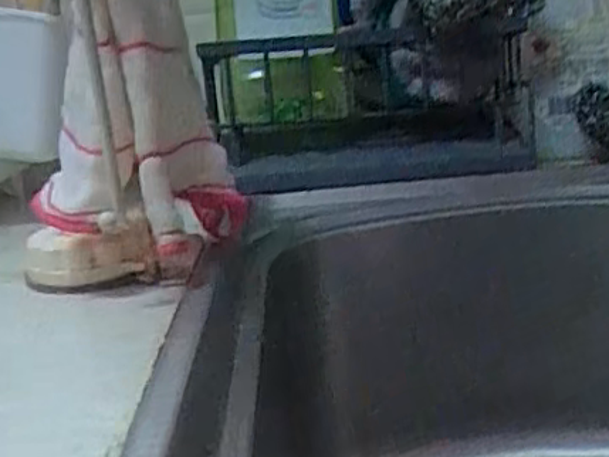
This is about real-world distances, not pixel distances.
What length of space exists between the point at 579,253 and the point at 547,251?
0.022m

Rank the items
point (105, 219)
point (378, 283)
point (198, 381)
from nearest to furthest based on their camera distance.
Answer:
point (198, 381)
point (105, 219)
point (378, 283)

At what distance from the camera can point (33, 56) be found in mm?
504

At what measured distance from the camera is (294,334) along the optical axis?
0.527 metres

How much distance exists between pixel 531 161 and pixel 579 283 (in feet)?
0.297

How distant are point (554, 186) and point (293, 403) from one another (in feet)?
0.760

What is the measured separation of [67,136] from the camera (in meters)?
0.363

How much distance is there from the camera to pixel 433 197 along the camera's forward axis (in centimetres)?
54.1

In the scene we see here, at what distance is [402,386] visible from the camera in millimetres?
556

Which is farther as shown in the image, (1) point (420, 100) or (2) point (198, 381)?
(1) point (420, 100)

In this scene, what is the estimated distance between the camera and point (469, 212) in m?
0.535

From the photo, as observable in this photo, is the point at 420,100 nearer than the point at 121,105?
No

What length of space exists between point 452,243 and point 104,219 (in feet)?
0.872

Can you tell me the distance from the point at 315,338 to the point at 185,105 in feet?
0.641

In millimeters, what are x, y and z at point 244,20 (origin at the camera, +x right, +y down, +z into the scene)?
(-41, -144, 553)

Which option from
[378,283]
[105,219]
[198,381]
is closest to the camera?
[198,381]

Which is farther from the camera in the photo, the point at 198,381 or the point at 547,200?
the point at 547,200

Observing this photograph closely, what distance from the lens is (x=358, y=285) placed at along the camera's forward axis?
20.77 inches

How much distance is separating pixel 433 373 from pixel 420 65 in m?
0.213

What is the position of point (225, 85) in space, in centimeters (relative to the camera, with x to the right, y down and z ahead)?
(-5.6, -10.1, 56.7)

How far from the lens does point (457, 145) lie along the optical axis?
559 mm

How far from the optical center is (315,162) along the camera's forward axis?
546 mm

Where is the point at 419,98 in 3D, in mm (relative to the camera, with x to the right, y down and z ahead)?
(80, -90, 554)
